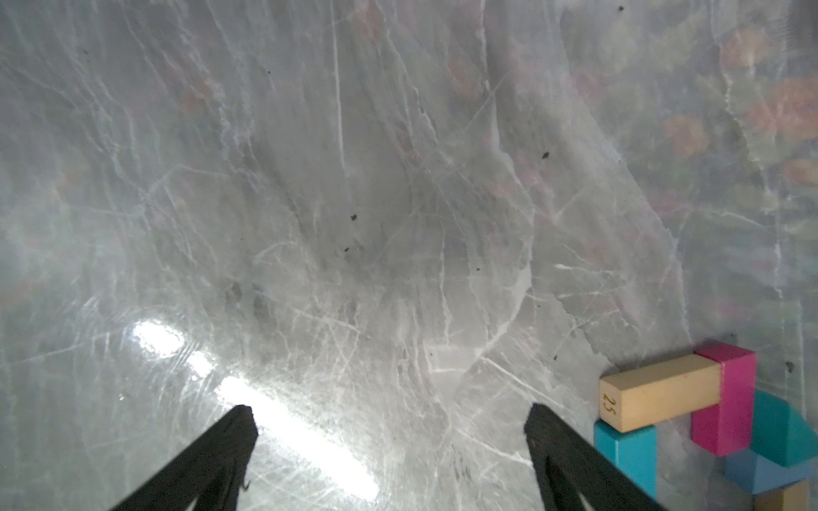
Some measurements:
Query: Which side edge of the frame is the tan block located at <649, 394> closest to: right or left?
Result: Right.
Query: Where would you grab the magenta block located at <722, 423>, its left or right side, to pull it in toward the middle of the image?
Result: Left.
